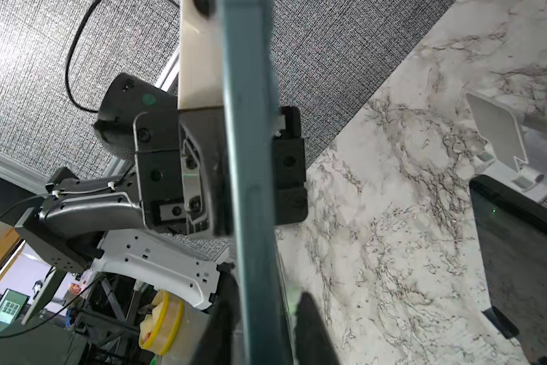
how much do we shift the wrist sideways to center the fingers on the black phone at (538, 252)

Approximately 16.9 centimetres right.

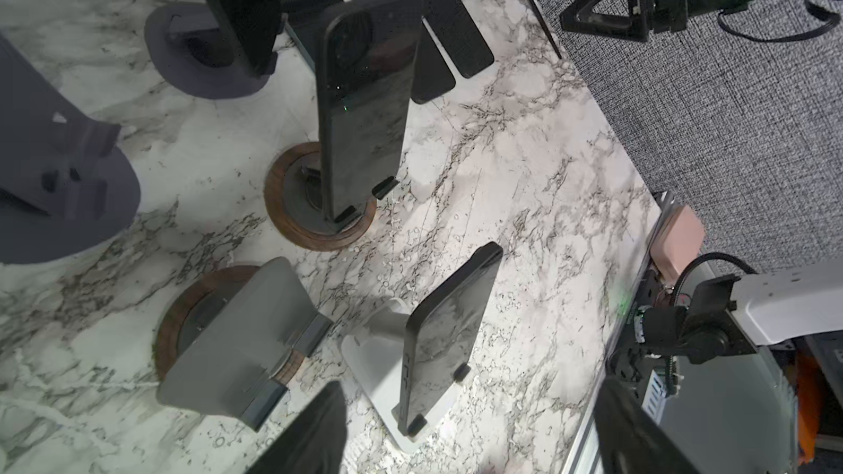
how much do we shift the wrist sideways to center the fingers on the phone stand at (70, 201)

Approximately 21.6 centimetres left.

